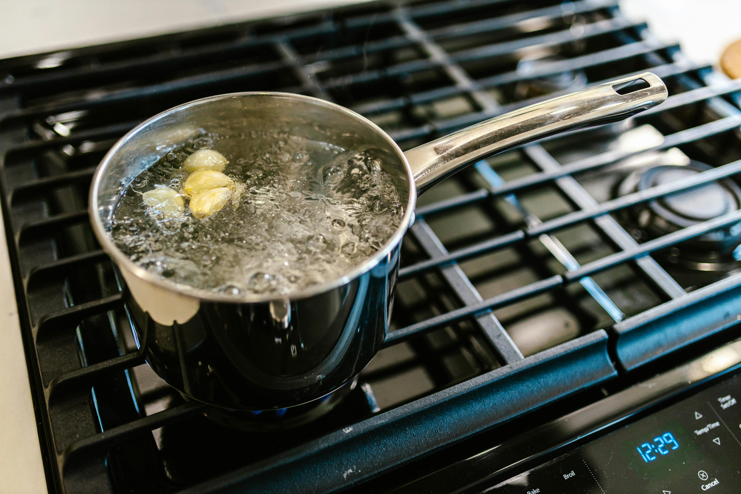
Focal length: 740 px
<question>What's the front-to-back distance from the pot handle seen at 535,125 to the burner grate bar seen at 422,226, relative to the camera?</question>
<answer>Approximately 79 mm.</answer>
<question>What is the distance between the camera and the peeled garlic clove seen at 205,181?</question>
<answer>Roughly 412 mm from the viewpoint.</answer>
<question>Checking: how far is the pot rim from my camera right now?</question>
<answer>319 mm or so.</answer>
<question>which one closer to camera, the spot at 260,117 or the spot at 262,304?</question>
<answer>That's the spot at 262,304.</answer>
<question>between the spot at 737,400 and the spot at 257,350 which is further from camera</question>
<answer>The spot at 737,400, it's more distant.</answer>
<question>If you stretched a string from the burner grate bar seen at 422,226 straight to the peeled garlic clove seen at 205,181, how long would it be?</question>
<answer>Estimated: 154 mm.</answer>
<question>Give the 3D distance separating the pot rim seen at 244,298 and the pot handle seen at 535,125.</question>
<answer>They're about 198 mm apart.</answer>
